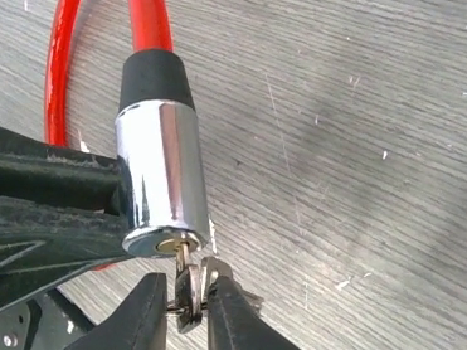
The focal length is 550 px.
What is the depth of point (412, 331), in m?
0.214
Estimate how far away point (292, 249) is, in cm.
24.9
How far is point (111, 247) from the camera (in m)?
0.179
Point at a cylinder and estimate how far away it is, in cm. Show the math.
Position in the image: (159, 145)
Endpoints: (157, 99), (167, 256)
Apparent size = sqrt((167 - 157)^2 + (256 - 99)^2) = 157 px
Real size ≈ 4.4 cm
Distance = focal length * real size / apparent size = 550 * 4.4 / 157 = 15.4 cm
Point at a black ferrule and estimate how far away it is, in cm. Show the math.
Position in the image: (155, 72)
Endpoints: (122, 80), (187, 78)
Apparent size = sqrt((187 - 122)^2 + (80 - 78)^2) = 65 px
Real size ≈ 1.9 cm
Distance = focal length * real size / apparent size = 550 * 1.9 / 65 = 16.1 cm
